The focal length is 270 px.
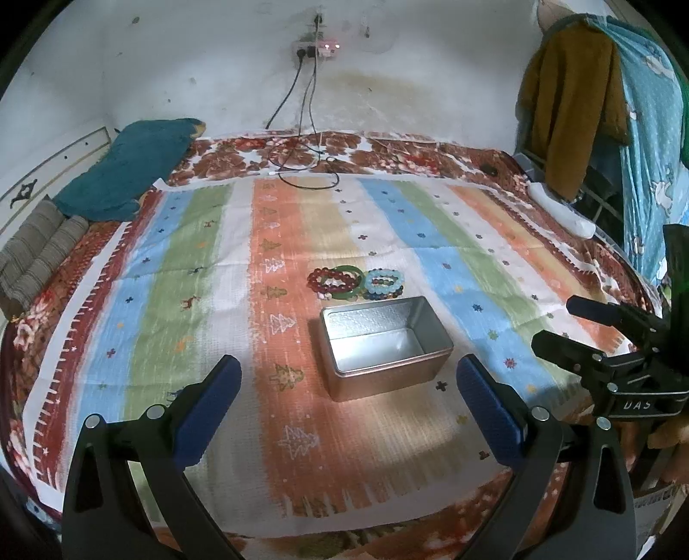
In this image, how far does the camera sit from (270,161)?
802 millimetres

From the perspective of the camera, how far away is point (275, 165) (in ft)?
2.59

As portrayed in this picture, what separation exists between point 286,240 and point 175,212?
335mm

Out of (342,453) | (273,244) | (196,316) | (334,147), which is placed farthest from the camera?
(334,147)

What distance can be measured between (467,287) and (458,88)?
3.534 feet

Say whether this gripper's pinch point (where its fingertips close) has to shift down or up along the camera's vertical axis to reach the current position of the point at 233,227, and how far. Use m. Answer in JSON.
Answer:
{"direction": "up", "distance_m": 0.157}

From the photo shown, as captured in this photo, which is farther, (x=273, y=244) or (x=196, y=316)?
(x=273, y=244)

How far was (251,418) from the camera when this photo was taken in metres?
0.25

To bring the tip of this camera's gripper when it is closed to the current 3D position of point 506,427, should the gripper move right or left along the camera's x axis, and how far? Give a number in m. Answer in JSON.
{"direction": "right", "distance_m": 0.050}

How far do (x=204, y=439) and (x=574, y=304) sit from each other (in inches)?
11.02

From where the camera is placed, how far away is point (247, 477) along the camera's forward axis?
0.20m

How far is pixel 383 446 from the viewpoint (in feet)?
0.80

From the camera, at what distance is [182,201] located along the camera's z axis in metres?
0.59

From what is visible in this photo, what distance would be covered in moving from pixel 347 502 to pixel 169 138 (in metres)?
1.11

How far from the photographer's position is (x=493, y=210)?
2.585ft

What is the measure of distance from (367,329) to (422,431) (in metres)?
0.15

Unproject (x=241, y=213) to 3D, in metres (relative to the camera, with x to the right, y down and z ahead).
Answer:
(-0.247, -0.162, 0.559)

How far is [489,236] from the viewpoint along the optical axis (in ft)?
2.10

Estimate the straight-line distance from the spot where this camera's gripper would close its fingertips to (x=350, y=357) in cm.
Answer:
20.6

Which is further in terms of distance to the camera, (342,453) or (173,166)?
(173,166)

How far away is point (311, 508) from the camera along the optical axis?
181 millimetres

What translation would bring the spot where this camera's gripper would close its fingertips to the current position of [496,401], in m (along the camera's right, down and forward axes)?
(0.050, 0.005, -0.057)

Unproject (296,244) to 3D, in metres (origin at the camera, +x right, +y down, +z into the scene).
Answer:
(-0.101, -0.077, 0.500)

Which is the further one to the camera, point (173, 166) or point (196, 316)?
point (173, 166)

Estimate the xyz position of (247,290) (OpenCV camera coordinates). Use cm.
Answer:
(-15.8, 0.9, 39.2)

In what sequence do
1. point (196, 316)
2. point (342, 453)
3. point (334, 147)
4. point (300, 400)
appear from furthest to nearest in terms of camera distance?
1. point (334, 147)
2. point (196, 316)
3. point (300, 400)
4. point (342, 453)

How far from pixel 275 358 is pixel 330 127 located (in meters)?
1.02
